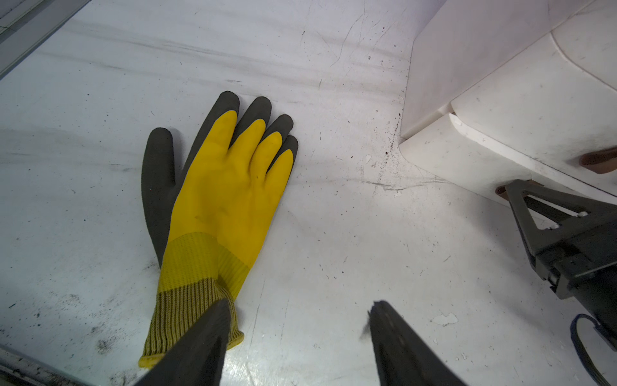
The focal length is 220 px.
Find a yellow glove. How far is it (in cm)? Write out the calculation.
Pixel: (236, 176)
Opposite edges: (145, 215), (260, 248)
Apparent size = sqrt((260 - 145)^2 + (248 - 215)^2) = 120 px
Physical size ≈ 10.2 cm
Distance from the camera = focal length * physical size / apparent size = 220 * 10.2 / 120 = 18.7 cm
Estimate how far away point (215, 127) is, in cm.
19.9
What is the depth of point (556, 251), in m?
0.20
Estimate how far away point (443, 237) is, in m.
0.27
